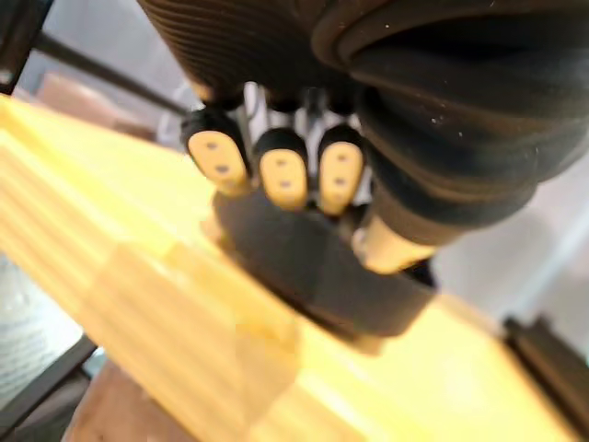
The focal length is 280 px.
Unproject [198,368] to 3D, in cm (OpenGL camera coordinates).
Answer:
(-4.8, -6.5, -12.9)

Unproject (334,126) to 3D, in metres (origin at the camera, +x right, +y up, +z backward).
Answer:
(0.010, 0.033, -0.090)

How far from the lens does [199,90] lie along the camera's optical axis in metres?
0.085

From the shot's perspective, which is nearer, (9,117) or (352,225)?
(352,225)

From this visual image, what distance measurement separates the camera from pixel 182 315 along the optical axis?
0.418 feet

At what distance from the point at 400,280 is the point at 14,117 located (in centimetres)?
23.5

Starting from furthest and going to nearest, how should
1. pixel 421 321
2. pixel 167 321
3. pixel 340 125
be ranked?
1. pixel 421 321
2. pixel 167 321
3. pixel 340 125

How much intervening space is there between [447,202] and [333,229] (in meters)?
0.088

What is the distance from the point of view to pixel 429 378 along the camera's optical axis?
0.166m

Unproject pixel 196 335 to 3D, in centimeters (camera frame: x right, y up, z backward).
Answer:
(-4.8, -4.8, -12.7)

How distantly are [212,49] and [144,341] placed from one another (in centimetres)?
13.2

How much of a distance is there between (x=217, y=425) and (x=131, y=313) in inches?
2.66

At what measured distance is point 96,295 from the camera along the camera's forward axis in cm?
14.2

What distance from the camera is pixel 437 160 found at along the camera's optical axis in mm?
55

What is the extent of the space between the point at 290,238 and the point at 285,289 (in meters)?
0.030

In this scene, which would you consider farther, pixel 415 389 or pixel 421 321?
pixel 421 321

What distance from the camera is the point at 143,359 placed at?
138 mm

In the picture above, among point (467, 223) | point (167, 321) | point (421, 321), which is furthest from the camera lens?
point (421, 321)

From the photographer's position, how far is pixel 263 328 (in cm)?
13.1

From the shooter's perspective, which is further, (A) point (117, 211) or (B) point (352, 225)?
(A) point (117, 211)

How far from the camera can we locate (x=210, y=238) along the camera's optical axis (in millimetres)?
172

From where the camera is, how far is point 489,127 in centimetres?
4.9

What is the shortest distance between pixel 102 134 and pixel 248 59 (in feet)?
0.688
